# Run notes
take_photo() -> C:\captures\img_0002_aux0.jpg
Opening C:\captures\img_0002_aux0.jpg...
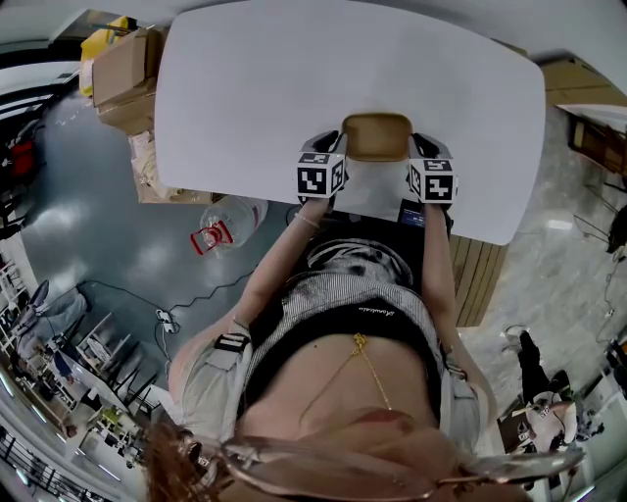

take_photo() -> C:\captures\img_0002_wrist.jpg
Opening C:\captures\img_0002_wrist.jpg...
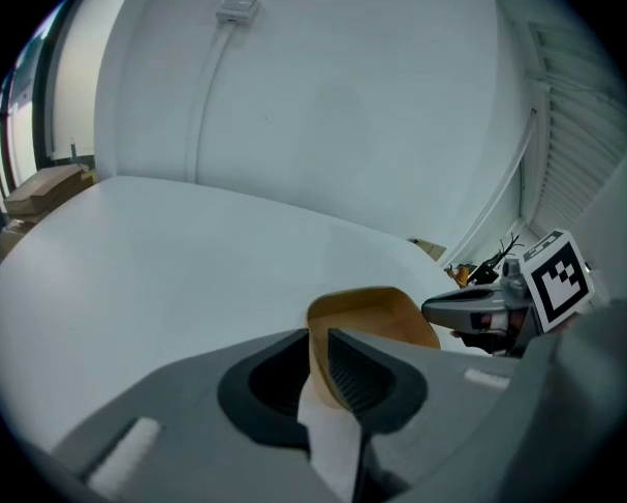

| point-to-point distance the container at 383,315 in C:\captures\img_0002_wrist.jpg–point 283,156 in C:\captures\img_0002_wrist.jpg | 46.1 cm. |
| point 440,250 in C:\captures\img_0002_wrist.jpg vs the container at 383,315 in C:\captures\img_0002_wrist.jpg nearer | The container at 383,315 in C:\captures\img_0002_wrist.jpg. |
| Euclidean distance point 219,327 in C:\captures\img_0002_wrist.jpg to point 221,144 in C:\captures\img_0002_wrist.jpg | 44.1 cm. |
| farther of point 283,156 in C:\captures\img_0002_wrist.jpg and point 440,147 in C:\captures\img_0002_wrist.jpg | Point 440,147 in C:\captures\img_0002_wrist.jpg. |
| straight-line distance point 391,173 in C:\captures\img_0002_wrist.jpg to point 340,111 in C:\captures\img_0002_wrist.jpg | 29.6 cm. |
